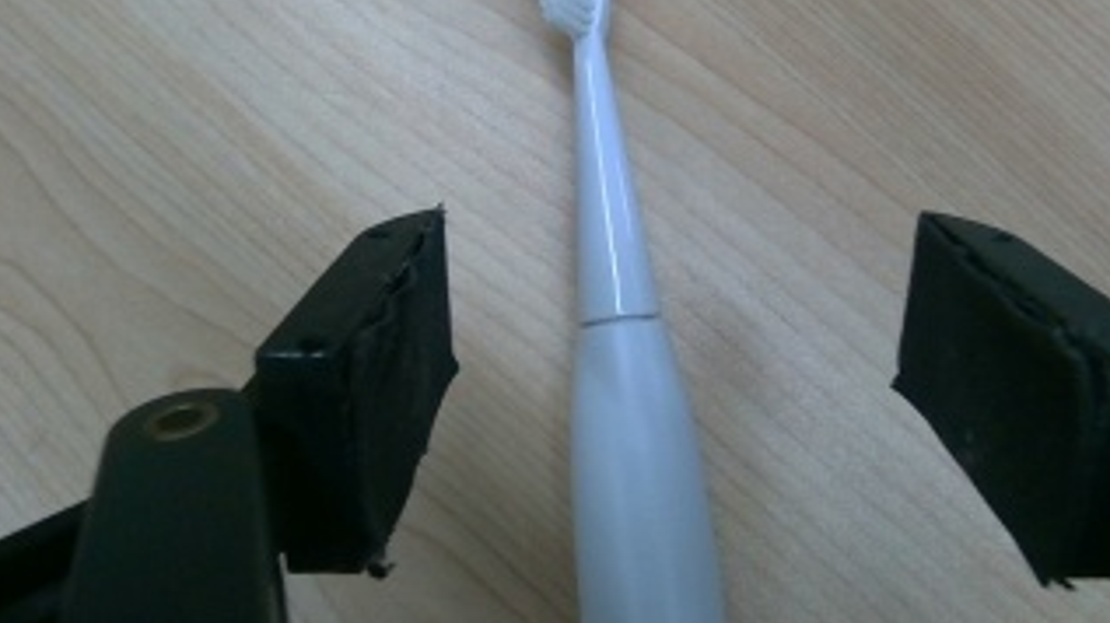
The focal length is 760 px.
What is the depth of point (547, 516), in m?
0.145
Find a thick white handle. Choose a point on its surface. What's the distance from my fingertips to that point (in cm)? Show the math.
Where the fingertips would meet: at (671, 257), depth ≈ 11.2 cm
Thick white handle: at (646, 544), depth ≈ 12.9 cm
Ahead = object depth - fingertip depth = 12.9 - 11.2 = 1.7 cm
Right of the fingertips ≈ -0.3 cm
Down from the fingertips ≈ 5.0 cm
Total distance = √(ahead² + right² + down²) = √(1.7² + (-0.3)² + 5.0²) = 5.3 cm
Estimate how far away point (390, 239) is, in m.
0.090
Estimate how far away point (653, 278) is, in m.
0.147
